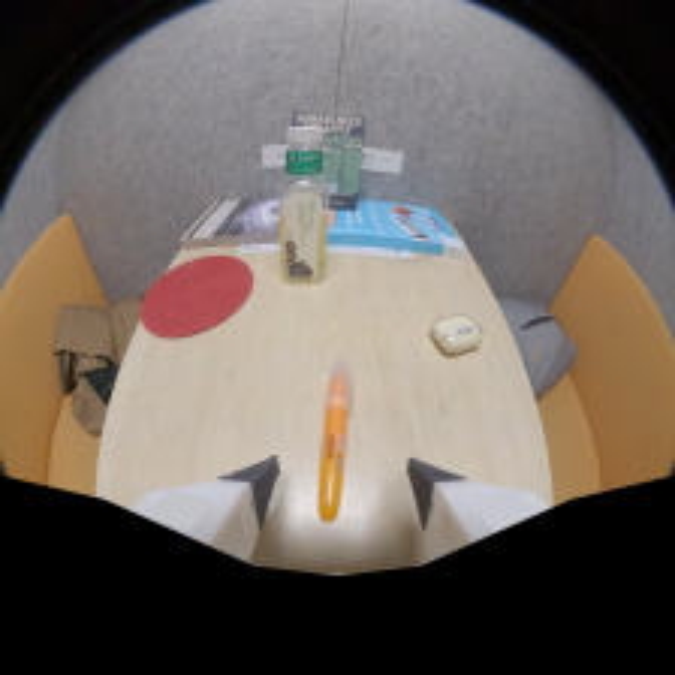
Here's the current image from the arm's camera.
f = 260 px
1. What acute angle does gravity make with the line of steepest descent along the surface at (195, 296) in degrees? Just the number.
90
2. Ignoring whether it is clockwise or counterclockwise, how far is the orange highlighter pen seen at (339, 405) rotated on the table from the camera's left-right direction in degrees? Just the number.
86
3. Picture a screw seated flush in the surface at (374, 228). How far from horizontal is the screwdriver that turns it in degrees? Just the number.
88
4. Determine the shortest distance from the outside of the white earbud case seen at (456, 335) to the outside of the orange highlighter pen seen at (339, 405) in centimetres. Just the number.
11.1
